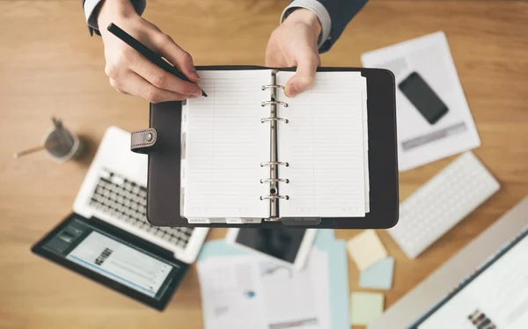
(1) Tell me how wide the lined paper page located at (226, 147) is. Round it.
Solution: 10 centimeters
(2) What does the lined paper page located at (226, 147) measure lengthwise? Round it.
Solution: 17 centimeters
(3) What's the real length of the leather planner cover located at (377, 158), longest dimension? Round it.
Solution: 31 centimeters
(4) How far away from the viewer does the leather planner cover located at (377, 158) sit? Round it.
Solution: 73 centimeters
